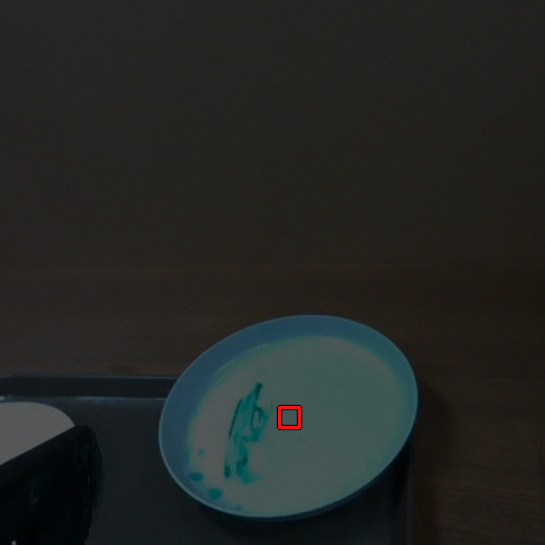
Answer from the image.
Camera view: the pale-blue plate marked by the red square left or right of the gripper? left
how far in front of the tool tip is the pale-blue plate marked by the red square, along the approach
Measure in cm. about 20.8 cm
